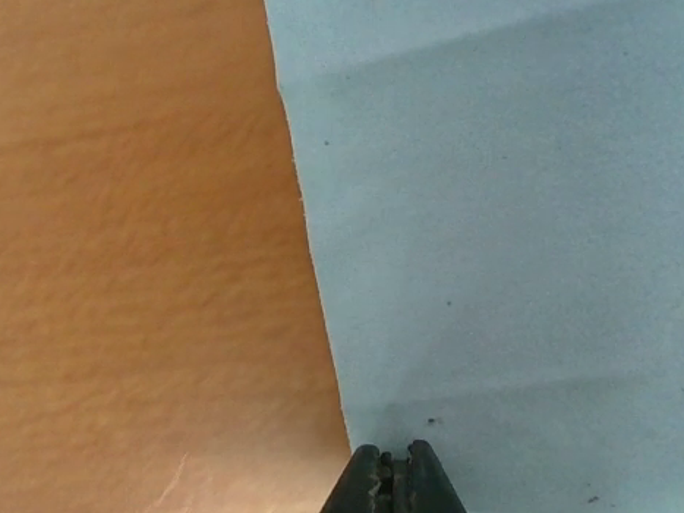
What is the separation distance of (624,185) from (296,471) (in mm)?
71

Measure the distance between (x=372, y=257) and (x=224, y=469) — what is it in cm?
4.9

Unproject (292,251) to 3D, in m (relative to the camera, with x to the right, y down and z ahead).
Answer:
(-0.008, -0.001, 0.095)

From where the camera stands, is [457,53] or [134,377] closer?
[457,53]

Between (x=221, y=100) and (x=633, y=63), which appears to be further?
(x=221, y=100)

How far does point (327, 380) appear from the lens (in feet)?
0.32

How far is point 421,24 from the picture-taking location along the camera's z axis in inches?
3.12

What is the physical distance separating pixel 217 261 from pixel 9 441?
0.06 m

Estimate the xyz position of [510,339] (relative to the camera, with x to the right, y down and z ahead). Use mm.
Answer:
(25, 12, 85)

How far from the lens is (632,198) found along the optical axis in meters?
0.08

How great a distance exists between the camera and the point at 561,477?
0.09 m

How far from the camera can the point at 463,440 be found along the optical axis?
0.301ft

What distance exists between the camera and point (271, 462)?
0.332 ft

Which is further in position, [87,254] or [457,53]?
[87,254]

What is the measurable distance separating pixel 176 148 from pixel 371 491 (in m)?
0.06

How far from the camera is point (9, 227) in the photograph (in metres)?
0.11

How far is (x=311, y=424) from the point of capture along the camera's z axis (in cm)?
9.8

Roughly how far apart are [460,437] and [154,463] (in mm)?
57

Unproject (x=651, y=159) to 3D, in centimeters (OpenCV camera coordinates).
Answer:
(4.2, -1.3, 7.4)

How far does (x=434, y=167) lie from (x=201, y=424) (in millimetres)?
61

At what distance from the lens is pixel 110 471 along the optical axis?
0.11 metres
